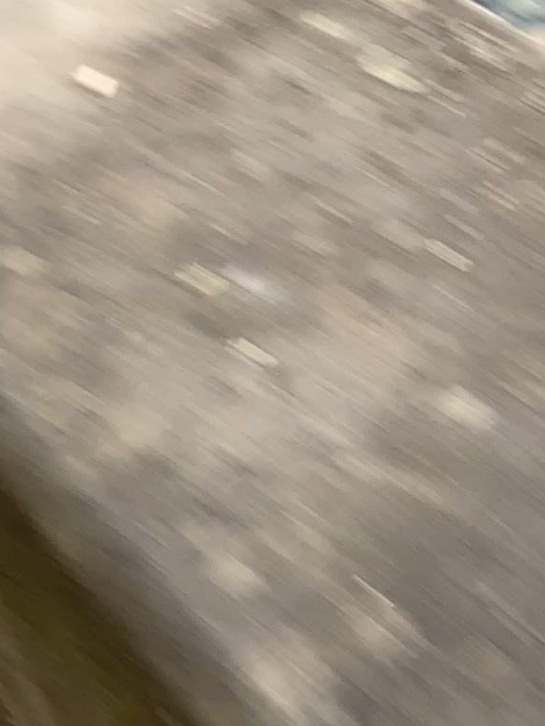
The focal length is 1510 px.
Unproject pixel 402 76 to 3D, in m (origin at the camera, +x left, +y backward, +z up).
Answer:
(-0.08, -0.93, 0.18)

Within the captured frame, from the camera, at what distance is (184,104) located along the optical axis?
94cm

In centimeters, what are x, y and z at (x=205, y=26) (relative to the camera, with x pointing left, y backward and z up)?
(4, -100, 22)

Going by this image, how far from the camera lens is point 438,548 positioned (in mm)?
695

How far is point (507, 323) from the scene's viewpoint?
2.58 ft

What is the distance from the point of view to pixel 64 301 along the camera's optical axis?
0.83 metres

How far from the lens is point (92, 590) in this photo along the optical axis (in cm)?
74

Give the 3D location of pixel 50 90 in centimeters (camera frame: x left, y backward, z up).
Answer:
(14, -97, 17)

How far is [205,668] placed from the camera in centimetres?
67

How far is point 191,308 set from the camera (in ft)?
2.69

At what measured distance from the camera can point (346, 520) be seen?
0.71 m

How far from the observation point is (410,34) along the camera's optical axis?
3.13 feet
